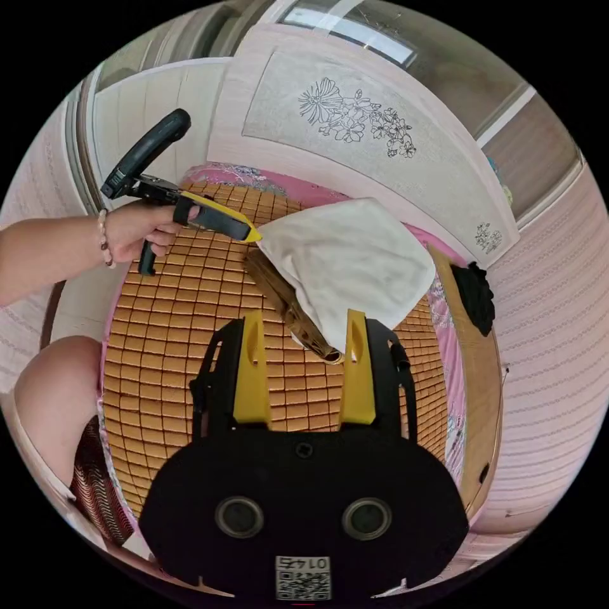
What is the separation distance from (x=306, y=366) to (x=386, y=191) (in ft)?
2.331

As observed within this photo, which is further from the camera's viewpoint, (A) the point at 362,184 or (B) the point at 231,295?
(A) the point at 362,184

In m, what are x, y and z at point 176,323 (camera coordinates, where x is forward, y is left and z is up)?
(0.262, 0.227, -0.020)

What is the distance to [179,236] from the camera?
0.316 m

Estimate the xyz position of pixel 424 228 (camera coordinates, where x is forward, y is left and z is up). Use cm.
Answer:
(73.7, -60.2, 42.2)

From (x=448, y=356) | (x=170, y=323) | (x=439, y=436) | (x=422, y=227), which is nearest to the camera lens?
(x=170, y=323)

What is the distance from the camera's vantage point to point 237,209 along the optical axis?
1.302 feet

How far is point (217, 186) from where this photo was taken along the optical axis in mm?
405

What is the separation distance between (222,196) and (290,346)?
1.412 feet

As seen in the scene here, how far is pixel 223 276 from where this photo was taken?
32.4 centimetres

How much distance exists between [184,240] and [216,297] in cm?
16.0

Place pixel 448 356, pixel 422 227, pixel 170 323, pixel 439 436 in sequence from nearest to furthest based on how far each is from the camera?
pixel 170 323, pixel 439 436, pixel 448 356, pixel 422 227

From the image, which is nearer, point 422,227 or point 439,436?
point 439,436

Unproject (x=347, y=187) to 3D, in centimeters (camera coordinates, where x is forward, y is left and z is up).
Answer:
(57.5, -15.7, 47.2)

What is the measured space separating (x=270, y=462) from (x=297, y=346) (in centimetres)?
29.2

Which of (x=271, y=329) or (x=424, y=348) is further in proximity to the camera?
(x=424, y=348)

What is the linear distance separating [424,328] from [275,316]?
0.477 metres

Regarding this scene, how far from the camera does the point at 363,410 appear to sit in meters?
0.060

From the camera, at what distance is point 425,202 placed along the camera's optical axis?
0.599 m

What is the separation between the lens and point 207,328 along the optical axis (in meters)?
0.281

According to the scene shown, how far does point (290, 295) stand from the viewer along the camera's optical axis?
1.027ft

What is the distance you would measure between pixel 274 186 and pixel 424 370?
2.386ft

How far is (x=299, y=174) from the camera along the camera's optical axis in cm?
52.6
